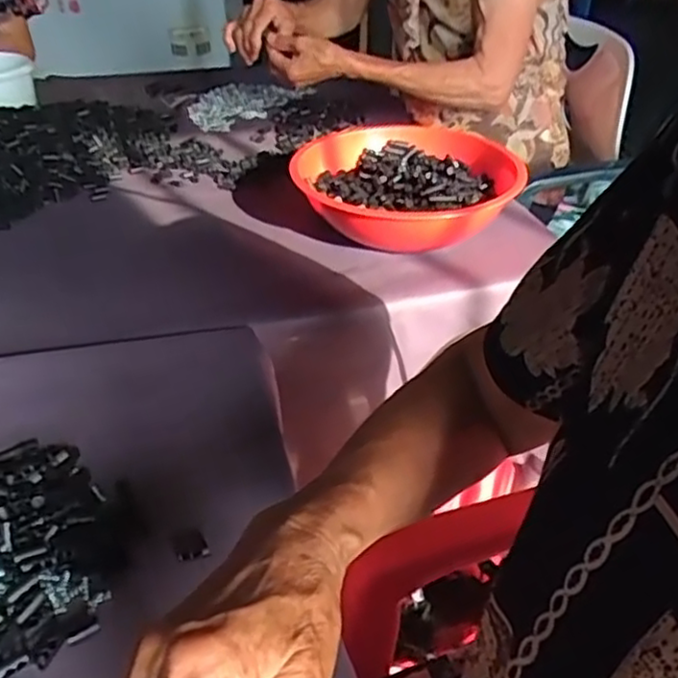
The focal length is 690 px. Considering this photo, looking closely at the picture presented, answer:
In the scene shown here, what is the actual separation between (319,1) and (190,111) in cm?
27.4

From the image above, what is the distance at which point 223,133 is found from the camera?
105.5 cm

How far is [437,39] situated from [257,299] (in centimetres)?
56.9

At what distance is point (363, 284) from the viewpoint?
2.299ft

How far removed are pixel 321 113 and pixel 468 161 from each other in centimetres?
37.2

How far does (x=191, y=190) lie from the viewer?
89.7cm

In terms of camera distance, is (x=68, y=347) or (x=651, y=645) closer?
(x=651, y=645)

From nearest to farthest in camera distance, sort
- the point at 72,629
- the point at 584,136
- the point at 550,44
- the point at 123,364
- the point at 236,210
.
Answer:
the point at 72,629
the point at 123,364
the point at 236,210
the point at 550,44
the point at 584,136

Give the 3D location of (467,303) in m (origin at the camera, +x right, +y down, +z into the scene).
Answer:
(0.131, -0.036, 0.701)

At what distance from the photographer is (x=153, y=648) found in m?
0.232

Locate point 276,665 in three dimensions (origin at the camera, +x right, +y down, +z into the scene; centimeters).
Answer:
(-2.1, 11.1, 23.3)

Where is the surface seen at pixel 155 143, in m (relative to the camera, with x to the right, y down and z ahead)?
(-0.262, -0.279, 0.979)

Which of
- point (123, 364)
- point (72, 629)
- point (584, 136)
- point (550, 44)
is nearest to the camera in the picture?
point (72, 629)

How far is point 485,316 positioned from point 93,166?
569 mm

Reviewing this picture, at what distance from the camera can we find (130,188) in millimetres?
905

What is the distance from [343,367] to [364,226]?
5.64 inches

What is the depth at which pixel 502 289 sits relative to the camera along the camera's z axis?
2.298 ft

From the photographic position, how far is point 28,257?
2.411 ft

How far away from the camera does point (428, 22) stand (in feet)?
3.336

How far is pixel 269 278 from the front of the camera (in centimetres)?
72.4

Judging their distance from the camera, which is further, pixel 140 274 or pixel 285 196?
pixel 285 196

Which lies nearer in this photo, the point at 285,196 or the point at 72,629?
the point at 72,629

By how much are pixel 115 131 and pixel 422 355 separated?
58.1cm
